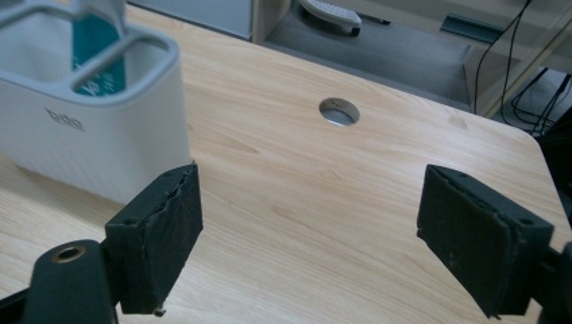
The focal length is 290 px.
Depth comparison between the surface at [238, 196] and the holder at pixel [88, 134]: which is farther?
the surface at [238, 196]
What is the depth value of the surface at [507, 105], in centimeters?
144.9 centimeters
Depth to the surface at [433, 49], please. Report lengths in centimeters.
182.3 centimeters
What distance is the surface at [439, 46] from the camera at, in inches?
72.9 inches
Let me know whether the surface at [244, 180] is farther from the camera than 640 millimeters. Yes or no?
no
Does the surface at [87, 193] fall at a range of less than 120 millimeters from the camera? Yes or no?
no
